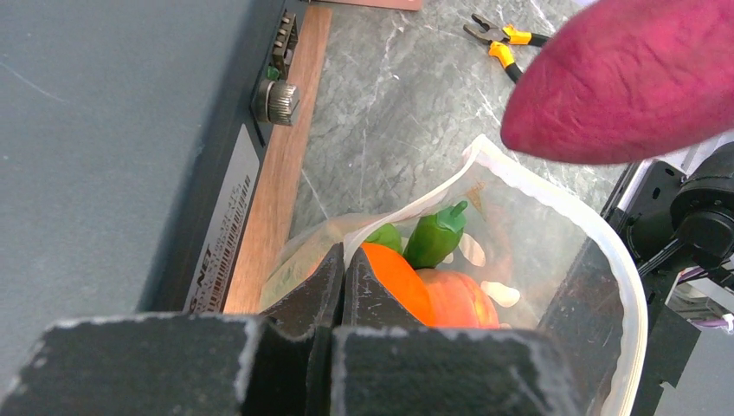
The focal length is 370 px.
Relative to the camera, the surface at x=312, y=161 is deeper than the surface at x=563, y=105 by 30.8cm.
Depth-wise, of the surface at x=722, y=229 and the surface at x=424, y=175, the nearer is the surface at x=722, y=229.
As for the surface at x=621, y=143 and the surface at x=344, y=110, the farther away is the surface at x=344, y=110.
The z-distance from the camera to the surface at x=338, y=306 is 9.4cm.
